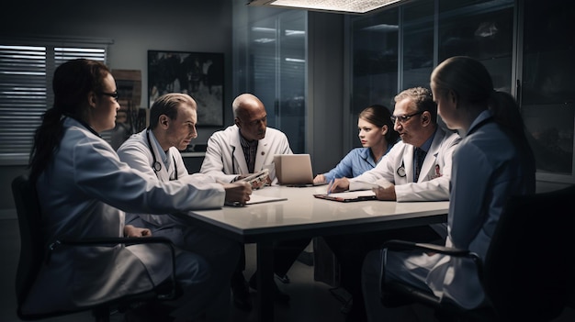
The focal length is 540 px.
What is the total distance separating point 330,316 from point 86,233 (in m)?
1.61

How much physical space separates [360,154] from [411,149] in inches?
31.5

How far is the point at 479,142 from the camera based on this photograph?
1.76m

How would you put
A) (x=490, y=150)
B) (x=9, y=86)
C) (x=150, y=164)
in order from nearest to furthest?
1. (x=490, y=150)
2. (x=150, y=164)
3. (x=9, y=86)

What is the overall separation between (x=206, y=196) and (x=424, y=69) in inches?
113

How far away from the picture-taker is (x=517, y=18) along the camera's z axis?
3.62 metres

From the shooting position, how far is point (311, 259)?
4305 mm

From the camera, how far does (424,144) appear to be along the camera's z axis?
9.43 feet

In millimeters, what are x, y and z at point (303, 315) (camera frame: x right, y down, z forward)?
(93, 889, 3123)

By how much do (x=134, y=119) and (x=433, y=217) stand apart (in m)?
5.22

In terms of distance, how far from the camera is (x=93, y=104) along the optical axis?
2.06m

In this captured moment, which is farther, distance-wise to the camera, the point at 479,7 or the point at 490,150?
the point at 479,7

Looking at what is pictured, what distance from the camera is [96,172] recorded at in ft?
6.21

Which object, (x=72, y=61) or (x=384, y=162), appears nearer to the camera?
(x=72, y=61)

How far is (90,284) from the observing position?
1.88 meters

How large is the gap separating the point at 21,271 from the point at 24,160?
5136mm

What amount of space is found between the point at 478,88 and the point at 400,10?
3015 millimetres

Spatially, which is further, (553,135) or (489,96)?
(553,135)

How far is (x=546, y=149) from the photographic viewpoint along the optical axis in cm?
354

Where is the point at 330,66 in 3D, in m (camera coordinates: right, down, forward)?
(0.41, -0.91, 5.24)

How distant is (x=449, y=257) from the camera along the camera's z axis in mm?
1906

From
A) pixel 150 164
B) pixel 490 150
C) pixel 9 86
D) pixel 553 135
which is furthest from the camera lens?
pixel 9 86

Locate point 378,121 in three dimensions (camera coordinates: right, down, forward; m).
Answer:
(0.59, -0.26, 3.52)
